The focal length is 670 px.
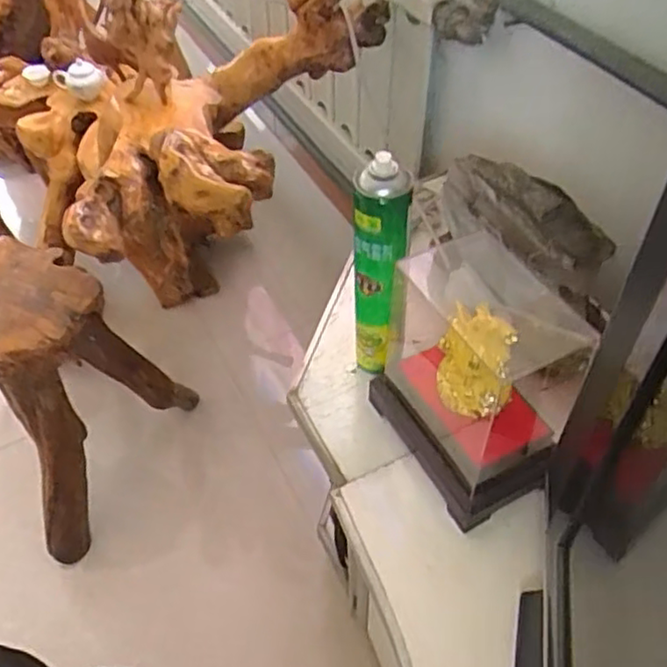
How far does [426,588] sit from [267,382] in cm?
132.8

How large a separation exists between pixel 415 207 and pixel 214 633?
2.821 feet

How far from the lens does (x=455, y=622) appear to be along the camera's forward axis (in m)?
0.725

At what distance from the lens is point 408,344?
0.962m

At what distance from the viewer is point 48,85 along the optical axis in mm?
1542

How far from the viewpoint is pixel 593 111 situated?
1028 millimetres

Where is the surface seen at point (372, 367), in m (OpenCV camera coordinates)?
(0.053, 0.046, 0.916)

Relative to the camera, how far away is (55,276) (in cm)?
118.0

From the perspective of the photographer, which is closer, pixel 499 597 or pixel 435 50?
pixel 499 597

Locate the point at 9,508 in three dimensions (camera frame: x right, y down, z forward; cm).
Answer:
(-67.3, 36.3, 139.9)

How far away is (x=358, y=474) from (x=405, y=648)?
7.94 inches

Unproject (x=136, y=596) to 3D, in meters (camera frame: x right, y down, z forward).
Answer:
(-0.383, 0.511, 1.311)

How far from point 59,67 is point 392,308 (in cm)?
119.4

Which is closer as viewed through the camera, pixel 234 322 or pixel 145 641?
pixel 145 641

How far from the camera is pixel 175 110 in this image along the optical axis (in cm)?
122.8

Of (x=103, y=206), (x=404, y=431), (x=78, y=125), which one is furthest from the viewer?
(x=78, y=125)

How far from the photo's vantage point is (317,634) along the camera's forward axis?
126.0cm

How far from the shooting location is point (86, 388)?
5.001 feet

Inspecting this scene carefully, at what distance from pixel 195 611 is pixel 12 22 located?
5.527ft

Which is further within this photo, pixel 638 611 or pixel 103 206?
pixel 103 206

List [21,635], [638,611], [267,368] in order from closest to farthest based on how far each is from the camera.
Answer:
[638,611]
[21,635]
[267,368]

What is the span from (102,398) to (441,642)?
1.049m

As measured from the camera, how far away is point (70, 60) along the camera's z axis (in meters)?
1.529
